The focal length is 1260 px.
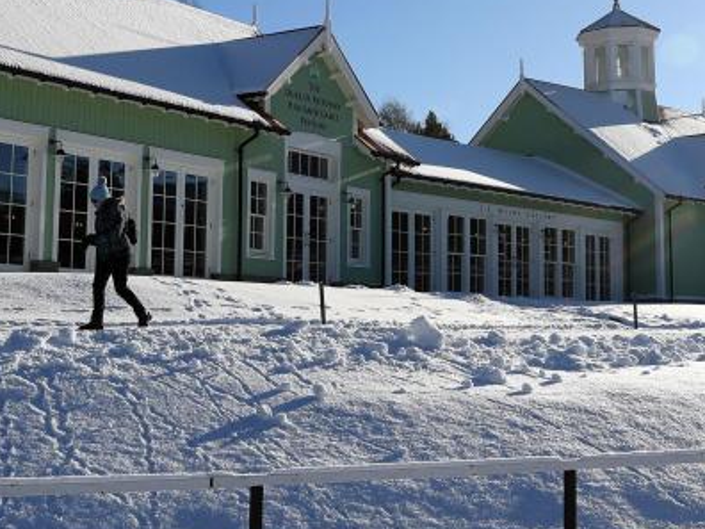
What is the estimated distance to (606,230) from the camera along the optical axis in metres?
34.8

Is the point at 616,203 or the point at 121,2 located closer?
the point at 121,2

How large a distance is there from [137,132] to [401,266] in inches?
354

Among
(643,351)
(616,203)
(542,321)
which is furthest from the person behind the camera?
(616,203)

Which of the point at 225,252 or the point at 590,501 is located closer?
the point at 590,501

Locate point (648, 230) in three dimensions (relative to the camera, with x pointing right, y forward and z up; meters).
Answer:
(8.00, 35.20, 0.96)

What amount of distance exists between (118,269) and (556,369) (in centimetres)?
429

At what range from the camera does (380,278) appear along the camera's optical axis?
86.6 ft

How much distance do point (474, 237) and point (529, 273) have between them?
2443 mm

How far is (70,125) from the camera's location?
62.4 ft

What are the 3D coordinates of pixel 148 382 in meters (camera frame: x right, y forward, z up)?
(-1.61, 9.90, -0.93)

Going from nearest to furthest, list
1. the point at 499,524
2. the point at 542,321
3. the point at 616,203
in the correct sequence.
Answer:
1. the point at 499,524
2. the point at 542,321
3. the point at 616,203

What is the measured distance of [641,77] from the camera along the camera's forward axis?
1693 inches

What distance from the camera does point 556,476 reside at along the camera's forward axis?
900cm

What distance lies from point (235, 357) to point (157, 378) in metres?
1.11

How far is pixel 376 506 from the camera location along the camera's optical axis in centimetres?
818

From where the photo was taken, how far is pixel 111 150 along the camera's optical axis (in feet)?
64.7

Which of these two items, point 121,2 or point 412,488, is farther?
point 121,2

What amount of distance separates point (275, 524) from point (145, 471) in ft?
3.36

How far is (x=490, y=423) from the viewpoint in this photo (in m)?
9.76

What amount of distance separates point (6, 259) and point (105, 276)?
6.81m

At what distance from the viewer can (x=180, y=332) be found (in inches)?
480

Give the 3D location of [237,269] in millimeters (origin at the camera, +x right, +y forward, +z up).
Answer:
(-2042, 22258, -94)
